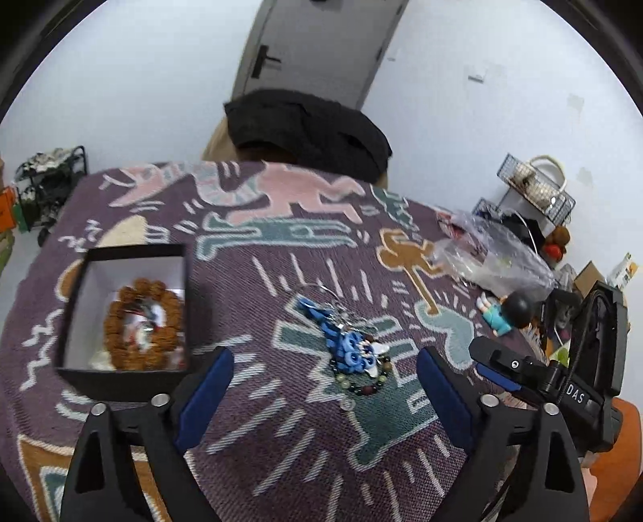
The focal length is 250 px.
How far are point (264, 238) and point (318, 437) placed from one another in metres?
0.243

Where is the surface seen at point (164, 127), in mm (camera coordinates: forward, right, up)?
(1088, -993, 946)

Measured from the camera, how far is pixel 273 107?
0.507m

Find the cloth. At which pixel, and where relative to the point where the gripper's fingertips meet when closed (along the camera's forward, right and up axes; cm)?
[249,453], offset (1.2, -5.4, -9.3)

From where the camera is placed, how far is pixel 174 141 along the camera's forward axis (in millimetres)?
1190

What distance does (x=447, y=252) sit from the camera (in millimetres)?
405

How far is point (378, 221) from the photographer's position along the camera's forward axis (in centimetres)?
44.7

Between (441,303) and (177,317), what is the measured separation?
336mm

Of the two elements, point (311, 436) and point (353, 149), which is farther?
point (353, 149)

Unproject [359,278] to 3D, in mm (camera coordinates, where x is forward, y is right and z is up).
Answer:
(320, 47, 2)

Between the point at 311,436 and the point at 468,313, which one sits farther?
the point at 468,313

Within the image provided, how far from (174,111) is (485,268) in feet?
5.564

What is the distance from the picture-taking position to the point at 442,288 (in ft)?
1.209

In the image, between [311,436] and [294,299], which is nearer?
[311,436]

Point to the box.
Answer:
(76, 321)

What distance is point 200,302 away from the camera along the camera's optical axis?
0.718 feet

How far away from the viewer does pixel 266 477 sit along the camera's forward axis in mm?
133

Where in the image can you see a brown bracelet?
[140, 325]

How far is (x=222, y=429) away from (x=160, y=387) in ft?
0.189

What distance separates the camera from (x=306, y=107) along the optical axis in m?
0.539
